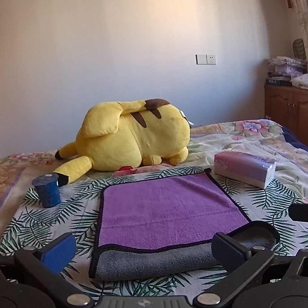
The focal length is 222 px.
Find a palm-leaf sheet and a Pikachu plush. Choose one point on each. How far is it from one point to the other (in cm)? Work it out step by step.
Palm-leaf sheet: pixel (48, 224), depth ≈ 41.4 cm
Pikachu plush: pixel (134, 136), depth ≈ 66.6 cm
Gap in the image plane ≈ 28.2 cm
Depth gap = 66.6 - 41.4 = 25.2 cm
Distance = sqrt(gap in the image plane^2 + depth gap^2) = sqrt(28.2^2 + 25.2^2) = 37.8 cm
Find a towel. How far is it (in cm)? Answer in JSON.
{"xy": [167, 213], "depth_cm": 41.6}
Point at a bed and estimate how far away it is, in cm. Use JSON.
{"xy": [300, 153], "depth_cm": 69.1}
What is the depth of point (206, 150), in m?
0.781
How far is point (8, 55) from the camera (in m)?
1.230
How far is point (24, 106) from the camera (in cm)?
144.3
